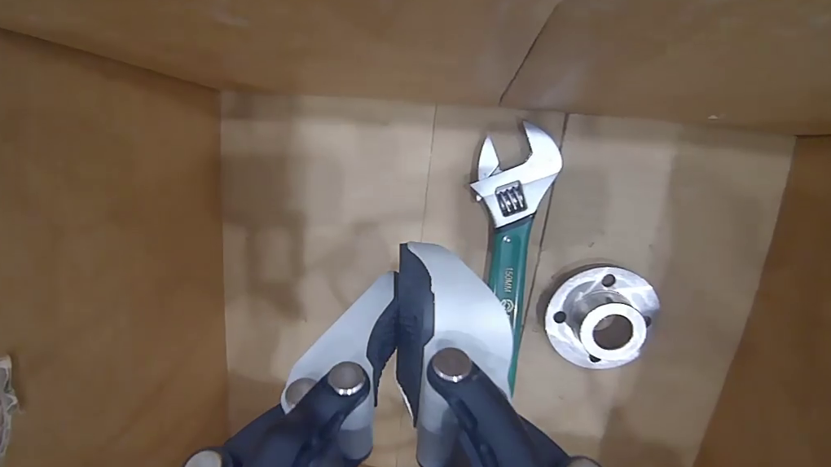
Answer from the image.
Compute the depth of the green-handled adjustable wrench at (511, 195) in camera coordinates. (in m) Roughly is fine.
Its depth is about 0.19 m.

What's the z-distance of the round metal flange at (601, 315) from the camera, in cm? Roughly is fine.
Depth: 18 cm.

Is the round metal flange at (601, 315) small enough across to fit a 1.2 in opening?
no

